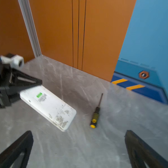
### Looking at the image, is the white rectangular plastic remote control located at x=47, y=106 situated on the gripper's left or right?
Left.

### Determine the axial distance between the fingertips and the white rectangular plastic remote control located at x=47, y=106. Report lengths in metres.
0.116 m.

